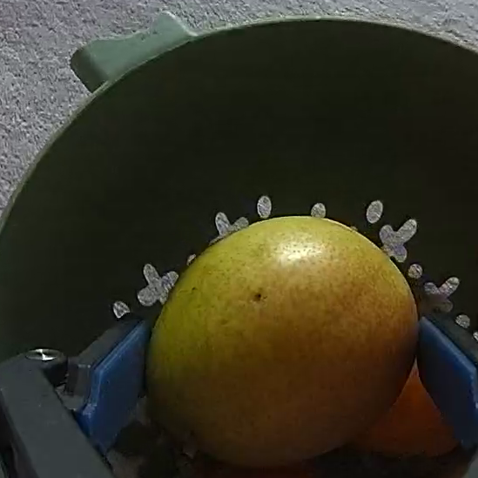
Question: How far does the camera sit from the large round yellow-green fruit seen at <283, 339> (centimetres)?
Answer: 12.1 cm

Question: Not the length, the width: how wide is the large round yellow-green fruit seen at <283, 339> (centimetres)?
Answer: 5.3 cm

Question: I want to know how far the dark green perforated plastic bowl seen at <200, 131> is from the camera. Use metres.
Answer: 0.172 m

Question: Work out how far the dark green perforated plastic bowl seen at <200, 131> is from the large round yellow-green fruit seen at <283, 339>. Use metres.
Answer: 0.070 m

